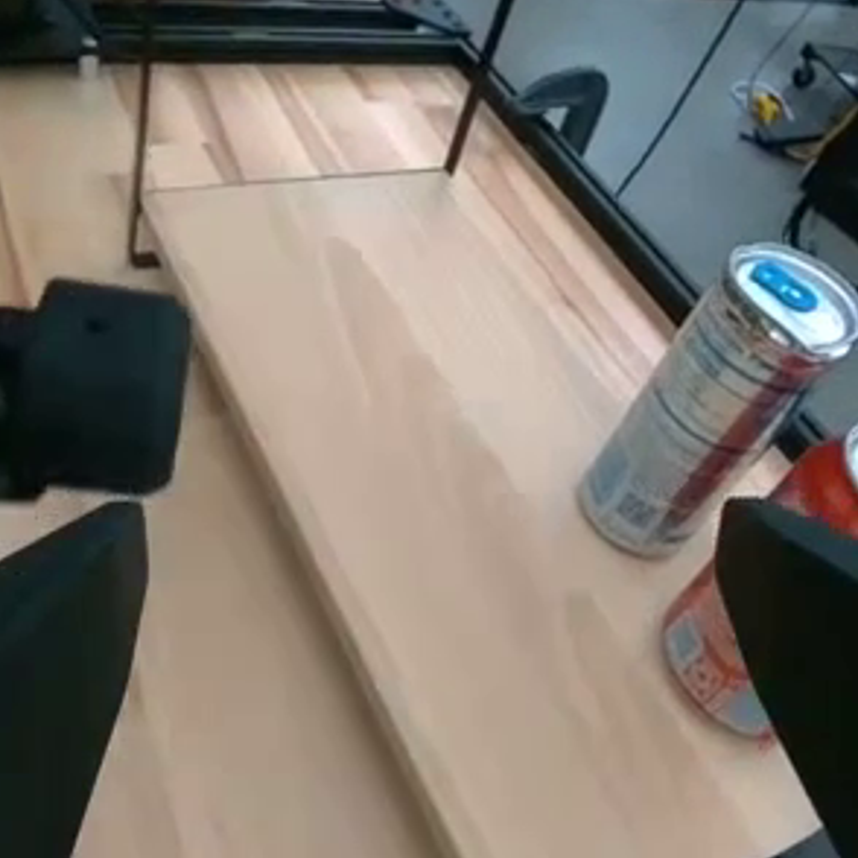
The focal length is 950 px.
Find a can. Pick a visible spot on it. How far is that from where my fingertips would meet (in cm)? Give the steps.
Where the fingertips would meet: pixel (446, 532), depth ≈ 10.9 cm
Can: pixel (774, 325), depth ≈ 32.1 cm
Ahead = object depth - fingertip depth = 32.1 - 10.9 = 21.2 cm
Right of the fingertips ≈ 13.2 cm
Down from the fingertips ≈ -3.4 cm
Total distance = √(ahead² + right² + down²) = √(21.2² + 13.2² + (-3.4)²) = 25.2 cm
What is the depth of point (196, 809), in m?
0.337
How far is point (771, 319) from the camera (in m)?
0.321
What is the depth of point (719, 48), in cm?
322.4
